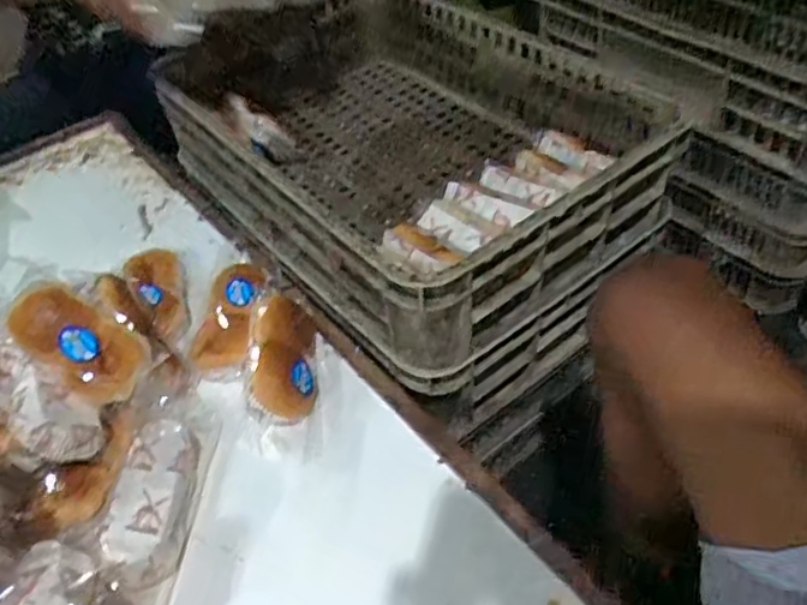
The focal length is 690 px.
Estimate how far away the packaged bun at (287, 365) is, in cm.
71.5
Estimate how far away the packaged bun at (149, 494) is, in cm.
62.6
